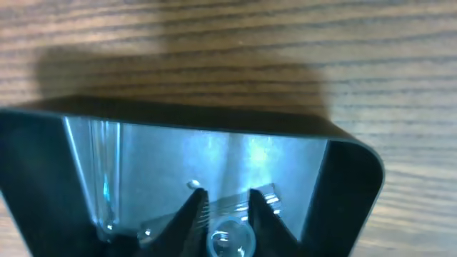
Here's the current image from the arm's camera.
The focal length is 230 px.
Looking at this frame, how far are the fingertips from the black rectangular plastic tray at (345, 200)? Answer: 67 millimeters
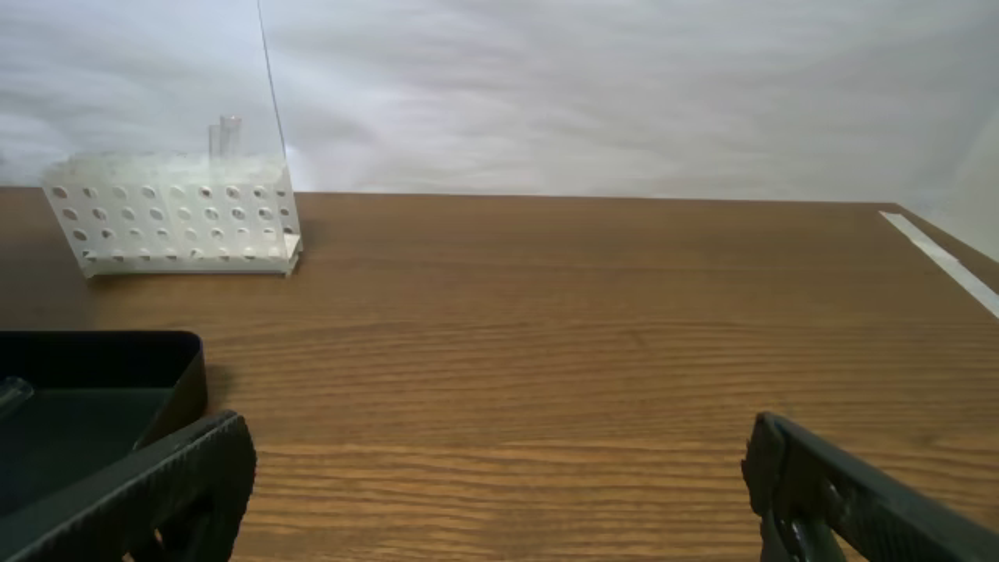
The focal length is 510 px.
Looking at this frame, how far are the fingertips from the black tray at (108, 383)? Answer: 344 millimeters
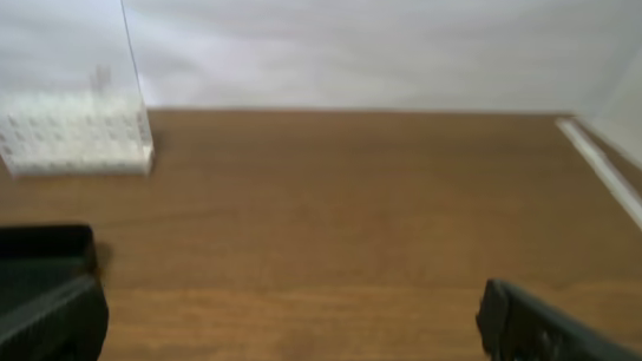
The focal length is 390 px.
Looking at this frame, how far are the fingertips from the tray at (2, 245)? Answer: 404 millimeters
